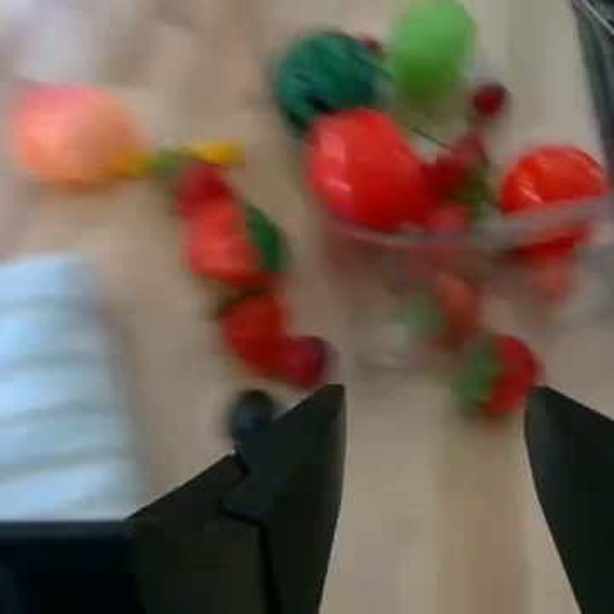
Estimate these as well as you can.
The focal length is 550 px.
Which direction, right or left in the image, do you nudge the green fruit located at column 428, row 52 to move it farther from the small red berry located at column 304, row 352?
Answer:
Right
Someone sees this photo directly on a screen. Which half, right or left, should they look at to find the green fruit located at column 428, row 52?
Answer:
Right
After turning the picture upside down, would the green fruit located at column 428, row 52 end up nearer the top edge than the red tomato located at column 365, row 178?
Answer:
No
